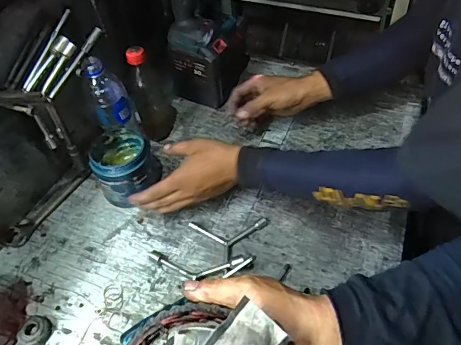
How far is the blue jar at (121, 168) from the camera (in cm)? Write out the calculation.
Edge pixels: (105, 132), (140, 192)
Real size ≈ 11.4 cm
Size in the image = sqrt((140 - 105)^2 + (192 - 132)^2) = 69 px
Focal length ≈ 400 px
Depth = focal length * real size / size in the image = 400 * 11.4 / 69 = 66.1 cm
